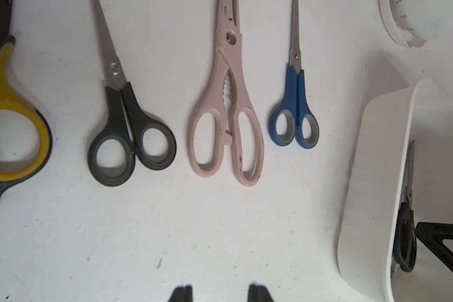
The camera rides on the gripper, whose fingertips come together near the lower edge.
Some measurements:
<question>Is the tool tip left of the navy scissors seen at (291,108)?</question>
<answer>Yes</answer>
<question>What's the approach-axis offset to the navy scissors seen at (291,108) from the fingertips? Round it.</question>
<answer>20 cm</answer>
